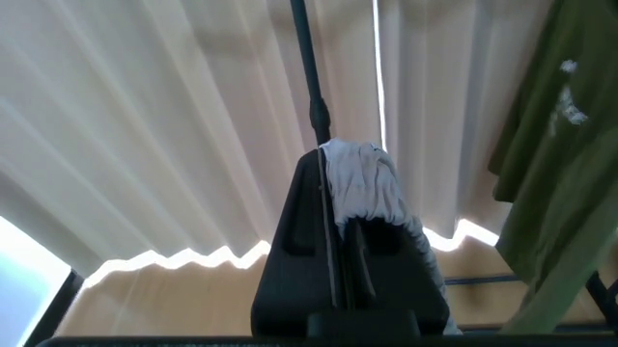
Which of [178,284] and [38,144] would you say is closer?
[38,144]

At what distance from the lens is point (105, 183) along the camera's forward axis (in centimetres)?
104.5

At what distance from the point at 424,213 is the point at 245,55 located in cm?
82.0

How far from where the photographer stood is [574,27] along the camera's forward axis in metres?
0.490

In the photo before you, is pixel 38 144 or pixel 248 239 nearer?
pixel 38 144

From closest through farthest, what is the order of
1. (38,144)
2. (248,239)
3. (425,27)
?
(425,27), (38,144), (248,239)

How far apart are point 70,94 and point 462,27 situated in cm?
96.7

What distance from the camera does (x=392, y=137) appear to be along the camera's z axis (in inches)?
33.86

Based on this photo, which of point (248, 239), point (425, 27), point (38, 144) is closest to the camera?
point (425, 27)

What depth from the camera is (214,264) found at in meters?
1.305

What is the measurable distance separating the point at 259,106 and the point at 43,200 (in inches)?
35.75

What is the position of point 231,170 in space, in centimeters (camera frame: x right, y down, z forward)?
(-23.6, -1.1, 100.4)

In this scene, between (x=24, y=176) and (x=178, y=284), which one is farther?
(x=178, y=284)

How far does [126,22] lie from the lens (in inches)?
26.88

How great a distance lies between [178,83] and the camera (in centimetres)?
78.6

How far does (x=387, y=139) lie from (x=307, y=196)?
0.815m

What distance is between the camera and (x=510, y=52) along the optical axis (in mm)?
704

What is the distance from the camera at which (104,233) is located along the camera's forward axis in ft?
4.110

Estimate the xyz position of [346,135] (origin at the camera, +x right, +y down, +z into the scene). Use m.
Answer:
(0.119, -0.110, 0.903)

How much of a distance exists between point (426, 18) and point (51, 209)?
1378 mm

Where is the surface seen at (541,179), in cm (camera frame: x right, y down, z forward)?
(46.4, 1.3, 60.5)

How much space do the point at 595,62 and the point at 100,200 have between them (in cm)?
135.2

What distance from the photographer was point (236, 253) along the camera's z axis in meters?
1.279
